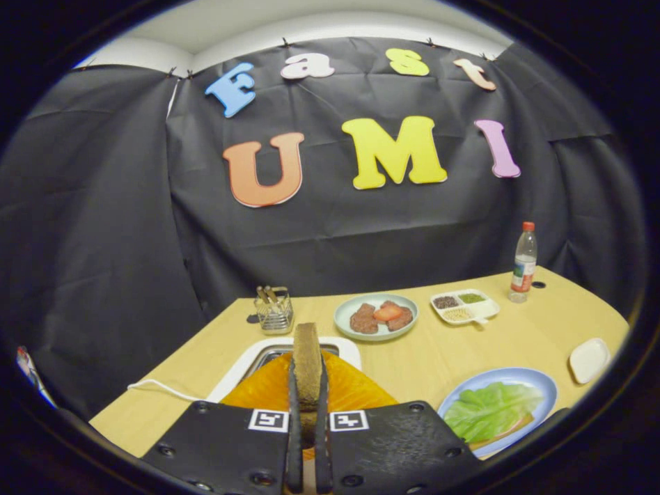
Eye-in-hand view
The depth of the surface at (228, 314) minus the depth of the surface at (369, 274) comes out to -164 mm.
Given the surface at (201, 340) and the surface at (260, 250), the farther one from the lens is the surface at (260, 250).
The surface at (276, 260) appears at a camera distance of 808 mm.
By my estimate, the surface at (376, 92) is 663 mm from the camera.
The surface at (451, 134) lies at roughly 670 mm from the camera.
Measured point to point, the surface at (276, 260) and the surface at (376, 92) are 866 mm apart.
